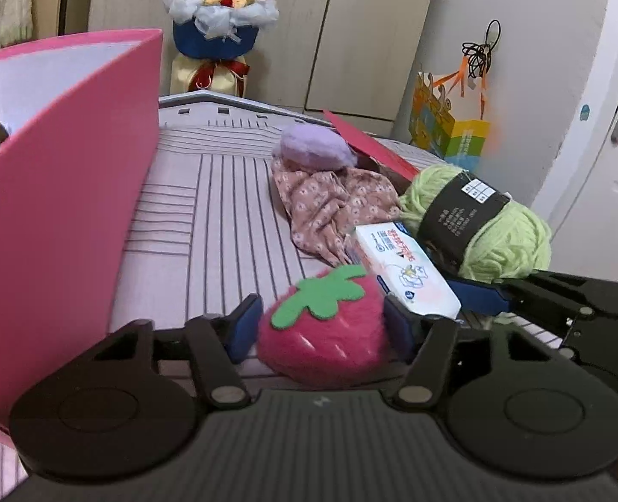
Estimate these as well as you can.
Depth reading at the striped lilac bedcover near column 213, row 229?
[A] 44.9 centimeters [B] 30.8 centimeters [C] 21.1 centimeters [D] 14.5 centimeters
Answer: [C] 21.1 centimeters
How far does the open pink cardboard box near column 60, row 204 lie from the point of view of this shot?
[A] 16.9 centimeters [B] 72.9 centimeters [C] 35.1 centimeters [D] 8.1 centimeters
Answer: [D] 8.1 centimeters
What is the direct line distance between the open pink cardboard box near column 60, row 204 and the striped lilac bedcover near column 213, row 229?
[A] 13.1 centimeters [B] 9.1 centimeters
Answer: [A] 13.1 centimeters
